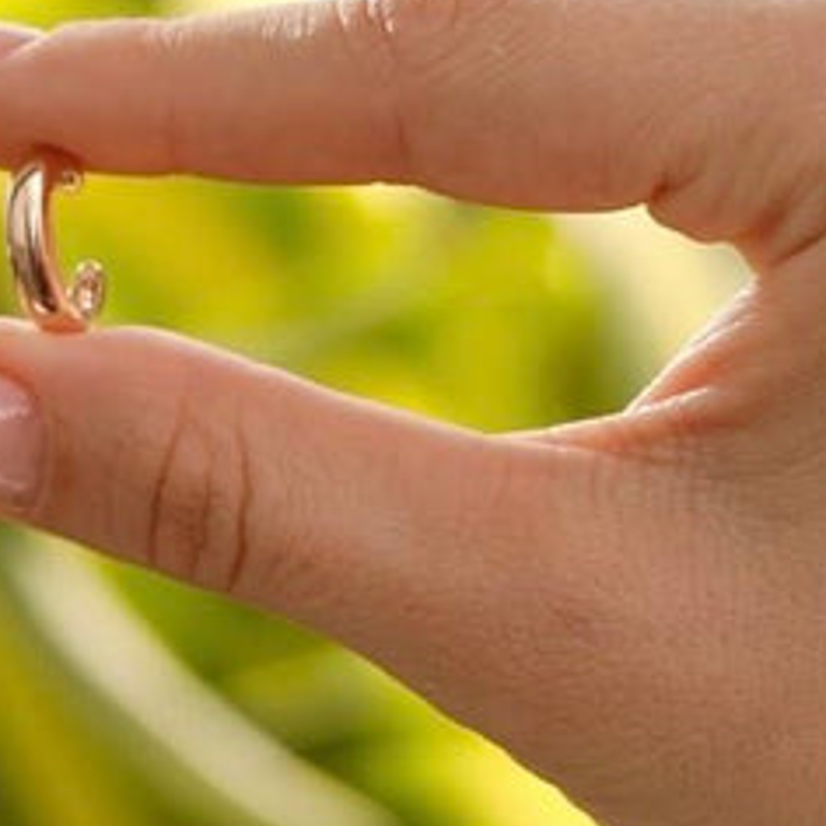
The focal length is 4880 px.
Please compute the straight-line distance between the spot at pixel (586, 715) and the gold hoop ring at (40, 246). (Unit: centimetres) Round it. Around 6 cm.
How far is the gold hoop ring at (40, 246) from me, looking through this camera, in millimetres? Approximately 390 mm.
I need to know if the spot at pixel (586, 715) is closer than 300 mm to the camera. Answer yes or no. no
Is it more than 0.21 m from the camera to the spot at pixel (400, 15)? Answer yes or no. yes
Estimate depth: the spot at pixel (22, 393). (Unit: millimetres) Somewhere near 378 mm.
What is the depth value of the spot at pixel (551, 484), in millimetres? I'd estimate 387 mm.
